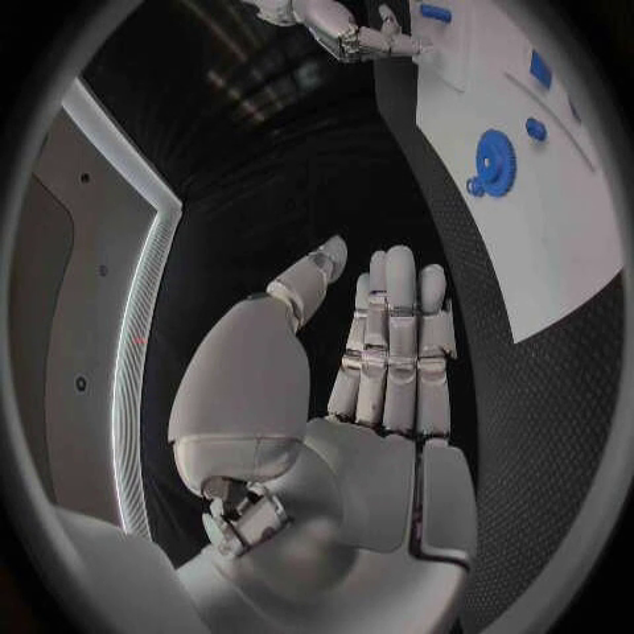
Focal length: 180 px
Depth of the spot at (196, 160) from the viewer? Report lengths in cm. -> 96 cm
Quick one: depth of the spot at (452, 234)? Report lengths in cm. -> 25 cm
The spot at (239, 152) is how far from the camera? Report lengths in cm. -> 104 cm
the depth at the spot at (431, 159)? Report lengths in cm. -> 26 cm
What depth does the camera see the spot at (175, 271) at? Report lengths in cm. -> 106 cm
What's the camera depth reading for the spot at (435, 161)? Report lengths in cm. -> 24 cm
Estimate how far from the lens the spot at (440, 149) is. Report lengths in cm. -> 21 cm
